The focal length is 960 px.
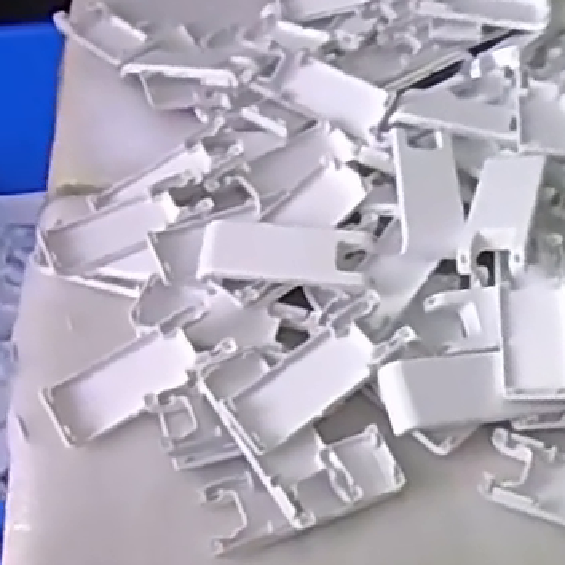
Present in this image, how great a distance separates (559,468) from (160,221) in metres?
0.274

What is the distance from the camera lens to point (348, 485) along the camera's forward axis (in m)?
0.491

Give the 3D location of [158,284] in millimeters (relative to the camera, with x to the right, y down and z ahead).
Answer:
(-73, 1, 574)

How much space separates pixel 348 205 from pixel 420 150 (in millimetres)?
70

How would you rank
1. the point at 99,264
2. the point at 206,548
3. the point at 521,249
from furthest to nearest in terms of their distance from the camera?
the point at 99,264
the point at 521,249
the point at 206,548

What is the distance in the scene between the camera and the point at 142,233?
59.2 centimetres

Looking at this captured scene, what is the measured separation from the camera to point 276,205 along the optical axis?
0.586m

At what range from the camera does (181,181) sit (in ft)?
1.991

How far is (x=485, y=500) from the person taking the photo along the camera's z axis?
19.31 inches

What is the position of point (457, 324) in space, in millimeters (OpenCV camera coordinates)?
(98, 24, 543)

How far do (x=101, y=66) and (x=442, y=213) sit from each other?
1.029 feet

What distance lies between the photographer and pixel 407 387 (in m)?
0.502

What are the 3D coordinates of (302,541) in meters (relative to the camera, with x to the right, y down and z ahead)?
(0.010, 0.130, 0.488)

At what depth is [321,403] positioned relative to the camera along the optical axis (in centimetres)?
50.9

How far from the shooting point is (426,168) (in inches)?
23.56

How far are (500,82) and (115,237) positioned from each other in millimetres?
289

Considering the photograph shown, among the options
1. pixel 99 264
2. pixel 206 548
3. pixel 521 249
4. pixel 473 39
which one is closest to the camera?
pixel 206 548

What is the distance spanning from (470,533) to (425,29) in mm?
382

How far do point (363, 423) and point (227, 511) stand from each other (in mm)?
86

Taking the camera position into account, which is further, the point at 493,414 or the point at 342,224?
the point at 342,224

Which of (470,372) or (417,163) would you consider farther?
(417,163)

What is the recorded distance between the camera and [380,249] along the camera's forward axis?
570 mm

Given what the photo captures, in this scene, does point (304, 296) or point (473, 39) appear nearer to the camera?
point (304, 296)
